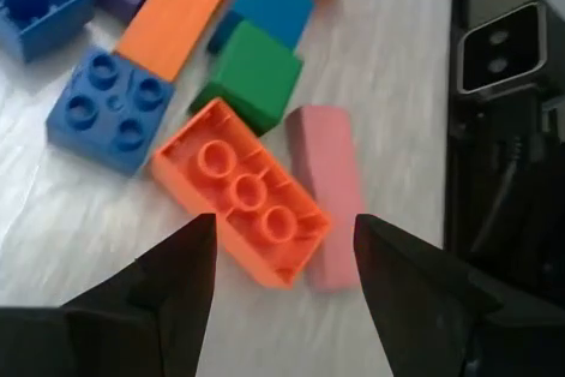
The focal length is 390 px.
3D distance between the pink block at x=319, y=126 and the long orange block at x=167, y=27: 7 cm
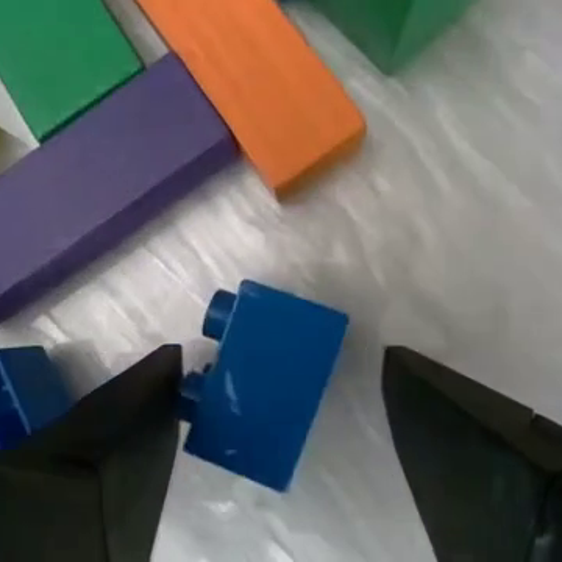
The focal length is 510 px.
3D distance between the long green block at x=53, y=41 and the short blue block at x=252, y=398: 9 cm
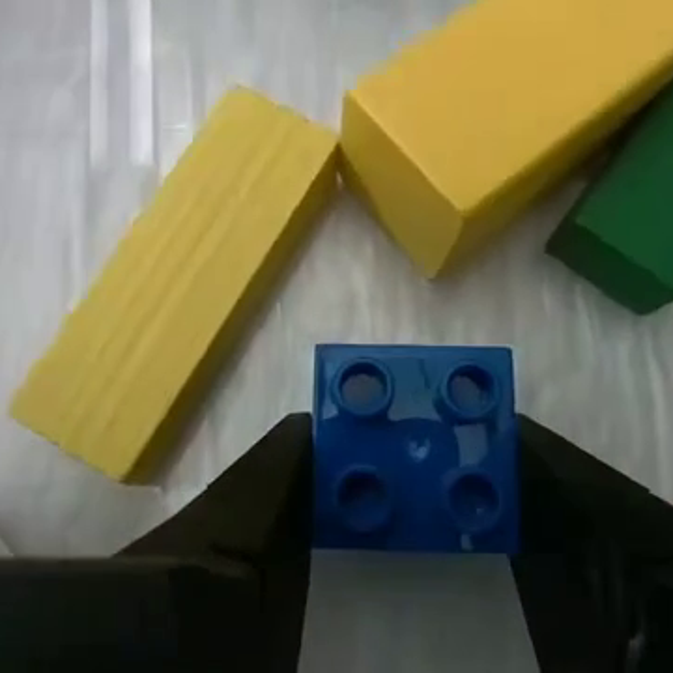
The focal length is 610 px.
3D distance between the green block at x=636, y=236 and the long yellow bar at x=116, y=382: 9 cm
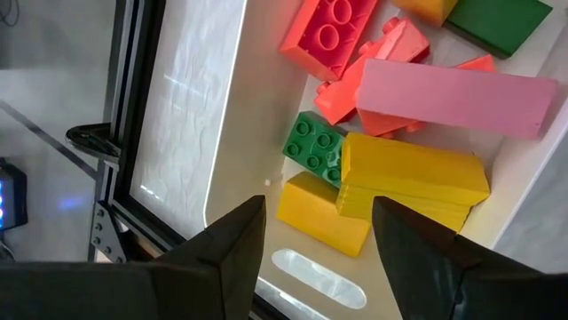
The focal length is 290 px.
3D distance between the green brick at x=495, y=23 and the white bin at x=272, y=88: 12 cm
